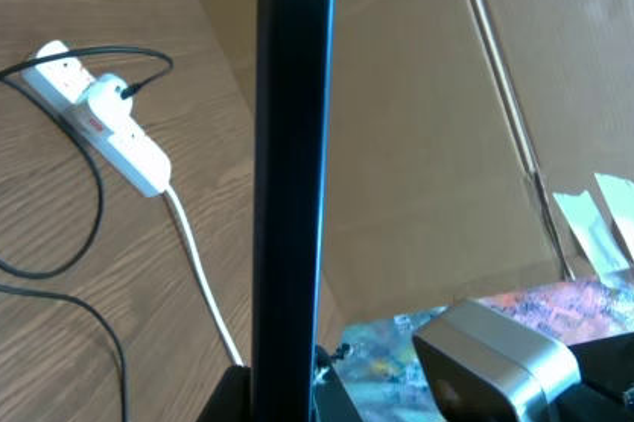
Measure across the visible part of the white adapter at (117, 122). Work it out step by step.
Physical size: about 18.5 cm
Edges: (51, 61), (169, 171)
Size in pixels = sqrt((169 - 51)^2 + (171 - 61)^2) = 161 px
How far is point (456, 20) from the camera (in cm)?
82.3
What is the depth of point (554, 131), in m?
0.84
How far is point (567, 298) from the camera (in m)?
0.93
